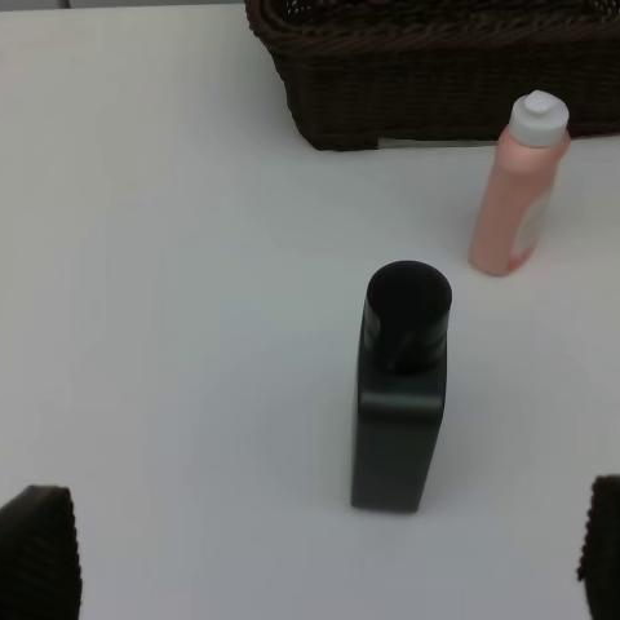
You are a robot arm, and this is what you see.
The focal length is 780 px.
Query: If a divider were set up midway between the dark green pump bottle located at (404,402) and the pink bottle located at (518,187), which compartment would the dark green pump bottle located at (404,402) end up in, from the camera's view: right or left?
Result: left
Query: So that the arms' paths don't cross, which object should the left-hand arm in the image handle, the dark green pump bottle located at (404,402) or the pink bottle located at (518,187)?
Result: the dark green pump bottle
